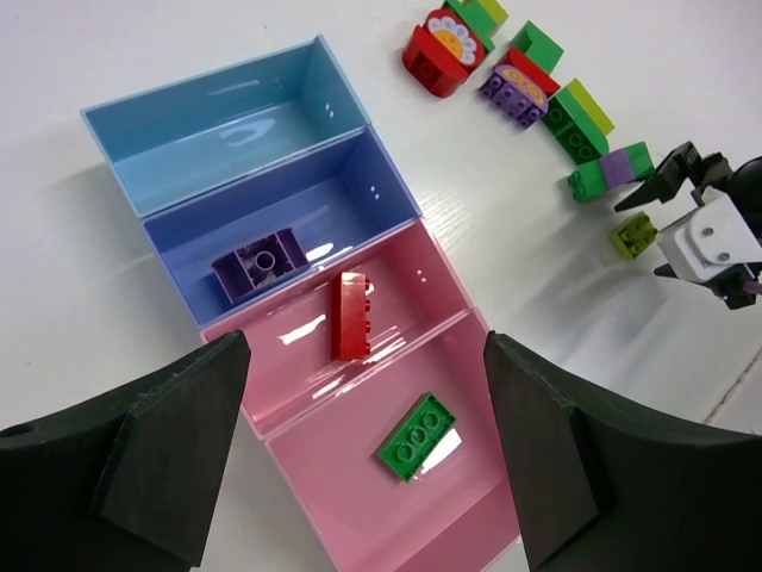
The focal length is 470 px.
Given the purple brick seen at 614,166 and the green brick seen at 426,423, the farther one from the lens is the purple brick.
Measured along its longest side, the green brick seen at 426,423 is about 6.4 cm.
